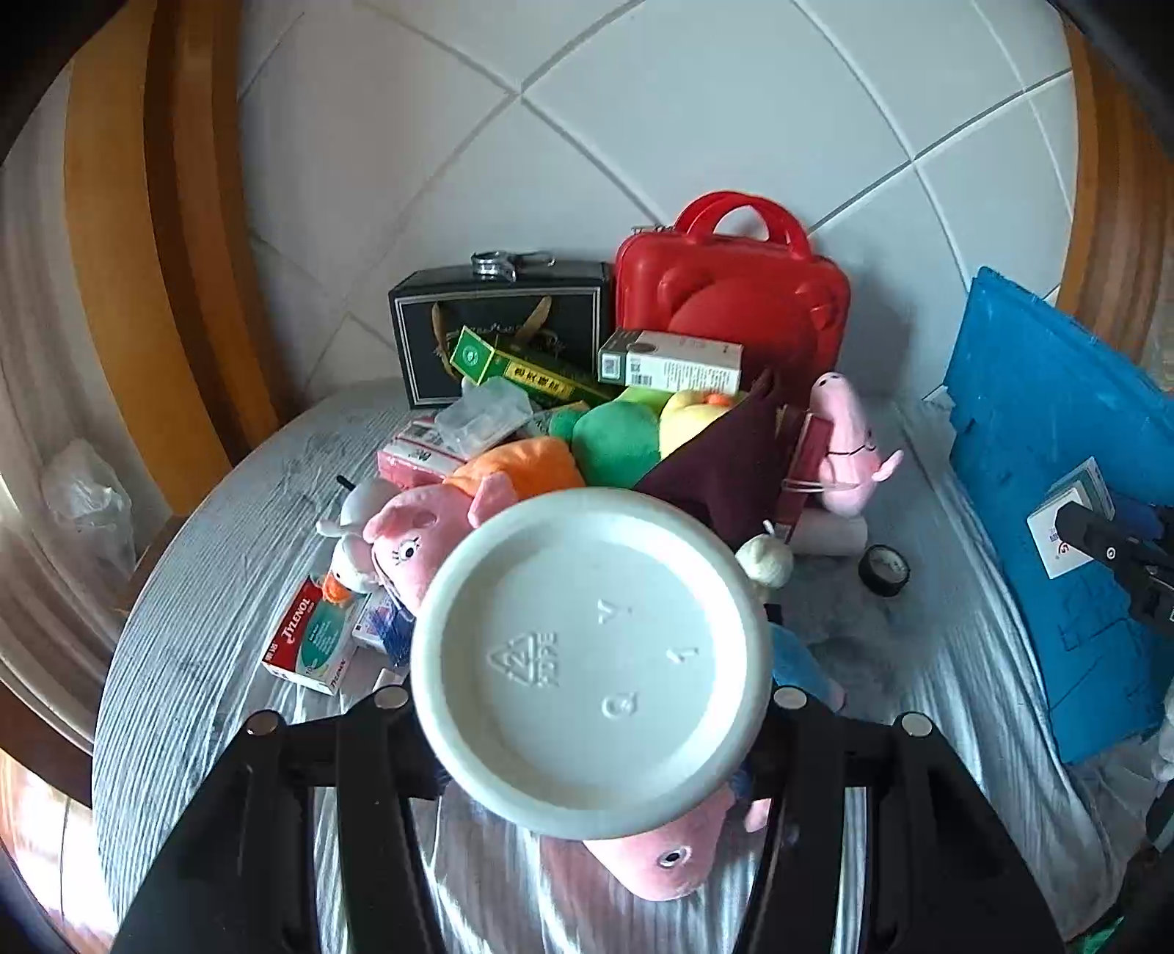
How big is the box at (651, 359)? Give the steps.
Actual size ≈ 13.7 cm
Edges: (599, 353), (740, 371)
Apparent size = sqrt((740 - 599)^2 + (371 - 353)^2) = 142 px
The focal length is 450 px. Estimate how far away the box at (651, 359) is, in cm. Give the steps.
Distance from the camera = focal length * actual size / apparent size = 450 * 13.7 / 142 = 43.4 cm
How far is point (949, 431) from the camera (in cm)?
60.2
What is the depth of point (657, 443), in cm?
36.9
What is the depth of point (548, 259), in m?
0.497
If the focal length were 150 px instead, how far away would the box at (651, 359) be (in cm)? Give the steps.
Distance from the camera = focal length * actual size / apparent size = 150 * 13.7 / 142 = 14.5 cm
